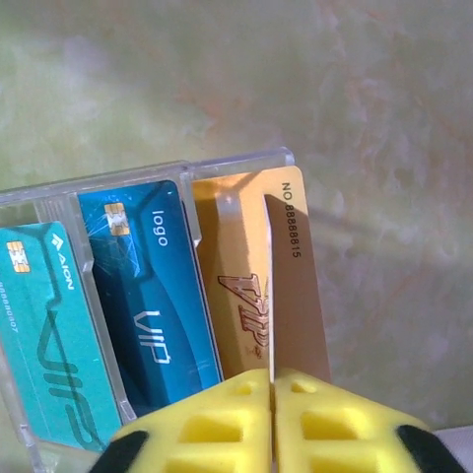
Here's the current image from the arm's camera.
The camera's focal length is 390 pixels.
I need to point straight at the card at <24, 263>. How much left/right, how much up/down?
Left 3.3 inches, up 0.4 inches.
How far back from the lens is the card at <24, 263>?
Approximately 5.0 inches.
